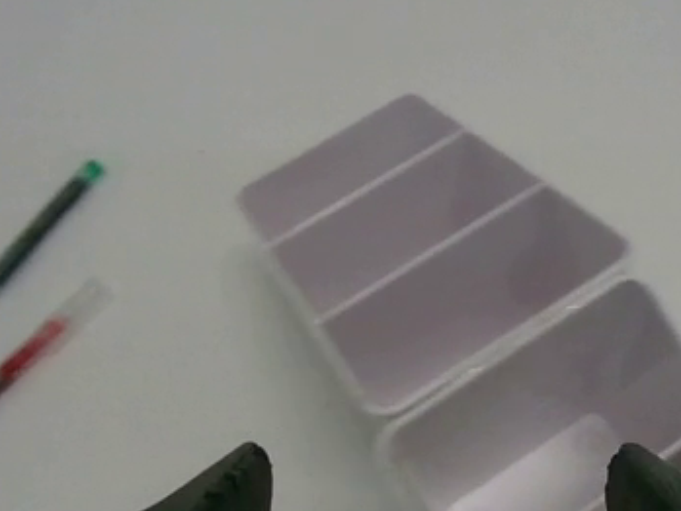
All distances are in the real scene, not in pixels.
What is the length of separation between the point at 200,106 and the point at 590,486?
297mm

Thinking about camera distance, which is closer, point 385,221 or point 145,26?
point 385,221

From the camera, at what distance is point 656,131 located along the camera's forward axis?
1.275 feet

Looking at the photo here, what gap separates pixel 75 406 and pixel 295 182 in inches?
6.41

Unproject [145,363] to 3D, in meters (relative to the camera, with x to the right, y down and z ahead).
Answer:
(-0.095, 0.054, 0.389)

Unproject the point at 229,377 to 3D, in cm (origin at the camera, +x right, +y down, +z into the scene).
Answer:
(-5.3, 5.9, 37.6)

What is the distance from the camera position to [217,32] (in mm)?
481

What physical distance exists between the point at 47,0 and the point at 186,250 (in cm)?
21.2

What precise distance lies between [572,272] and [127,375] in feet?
0.785

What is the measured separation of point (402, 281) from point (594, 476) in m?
0.138

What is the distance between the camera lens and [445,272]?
25.2cm

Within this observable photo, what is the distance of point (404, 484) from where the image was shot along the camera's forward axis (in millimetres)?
214

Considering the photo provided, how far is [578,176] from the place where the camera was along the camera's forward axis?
1.267 ft

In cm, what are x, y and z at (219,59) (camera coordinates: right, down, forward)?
(-6.8, -11.2, 47.1)

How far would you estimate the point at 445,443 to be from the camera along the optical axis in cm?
21.8

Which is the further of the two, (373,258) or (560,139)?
(560,139)

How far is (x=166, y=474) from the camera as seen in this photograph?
360 mm

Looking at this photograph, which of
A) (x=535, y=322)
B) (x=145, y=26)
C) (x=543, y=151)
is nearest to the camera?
(x=535, y=322)

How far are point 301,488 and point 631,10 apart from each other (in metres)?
0.314

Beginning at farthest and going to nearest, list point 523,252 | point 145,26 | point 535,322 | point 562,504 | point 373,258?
1. point 145,26
2. point 562,504
3. point 373,258
4. point 523,252
5. point 535,322

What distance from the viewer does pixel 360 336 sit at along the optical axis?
0.245m

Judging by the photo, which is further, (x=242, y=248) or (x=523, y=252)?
(x=242, y=248)

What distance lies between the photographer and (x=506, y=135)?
407 millimetres
